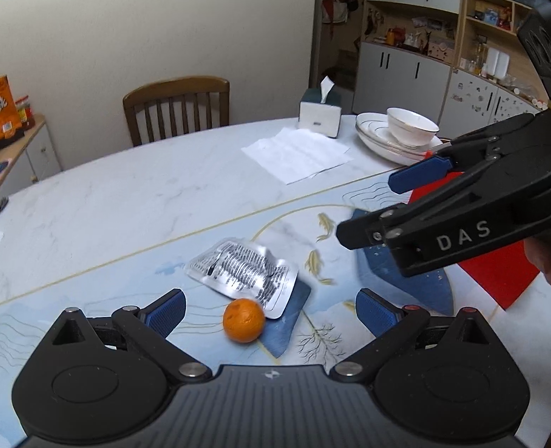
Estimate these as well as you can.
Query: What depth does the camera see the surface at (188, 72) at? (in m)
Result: 0.969
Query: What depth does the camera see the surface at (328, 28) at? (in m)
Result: 2.404
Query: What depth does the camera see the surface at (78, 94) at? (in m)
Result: 0.755
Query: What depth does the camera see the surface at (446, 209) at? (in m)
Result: 0.089
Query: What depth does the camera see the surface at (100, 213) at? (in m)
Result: 0.331
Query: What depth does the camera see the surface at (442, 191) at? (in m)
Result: 0.101
